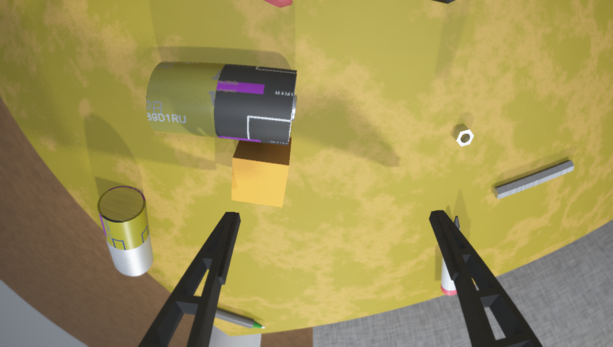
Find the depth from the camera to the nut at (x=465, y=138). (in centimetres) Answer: The z-distance from the camera to the nut at (x=465, y=138) is 15cm.
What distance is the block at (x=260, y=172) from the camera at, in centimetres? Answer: The camera is separated from the block at (x=260, y=172) by 14cm.
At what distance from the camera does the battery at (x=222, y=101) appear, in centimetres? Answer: From the lens, the battery at (x=222, y=101) is about 11cm away.
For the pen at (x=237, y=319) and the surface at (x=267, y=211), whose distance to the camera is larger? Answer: Given the pen at (x=237, y=319) and the surface at (x=267, y=211), the farther one from the lens is the pen at (x=237, y=319).
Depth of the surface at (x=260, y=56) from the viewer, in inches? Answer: From where the picture was taken, the surface at (x=260, y=56) is about 5in away.
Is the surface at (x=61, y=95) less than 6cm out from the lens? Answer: no
